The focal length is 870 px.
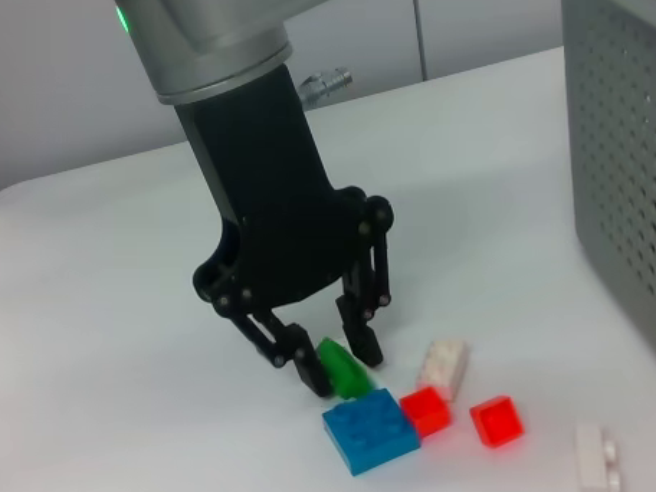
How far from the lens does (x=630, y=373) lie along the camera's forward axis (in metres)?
0.381

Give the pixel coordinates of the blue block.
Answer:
(373, 429)

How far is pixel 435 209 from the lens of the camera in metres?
0.516

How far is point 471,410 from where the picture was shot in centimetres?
36.3

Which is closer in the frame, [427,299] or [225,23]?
[225,23]

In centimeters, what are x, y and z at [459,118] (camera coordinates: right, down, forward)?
(9.1, -8.8, 60.6)

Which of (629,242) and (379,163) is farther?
(379,163)

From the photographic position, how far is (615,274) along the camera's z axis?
40.3 cm

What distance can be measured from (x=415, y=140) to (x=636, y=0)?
0.290 metres

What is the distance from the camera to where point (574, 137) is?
1.351 ft

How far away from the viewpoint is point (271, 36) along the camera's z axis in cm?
30.5

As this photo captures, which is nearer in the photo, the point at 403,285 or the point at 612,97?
the point at 612,97

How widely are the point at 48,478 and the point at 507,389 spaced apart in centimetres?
20.9

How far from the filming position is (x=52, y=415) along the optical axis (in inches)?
16.93

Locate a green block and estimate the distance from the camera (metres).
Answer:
(340, 369), 0.396 metres

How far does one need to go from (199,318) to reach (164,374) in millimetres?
43

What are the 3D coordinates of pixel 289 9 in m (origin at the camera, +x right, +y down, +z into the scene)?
(-0.012, -0.077, 0.281)

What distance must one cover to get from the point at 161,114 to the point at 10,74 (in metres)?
0.112

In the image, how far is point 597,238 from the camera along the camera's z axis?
414 mm
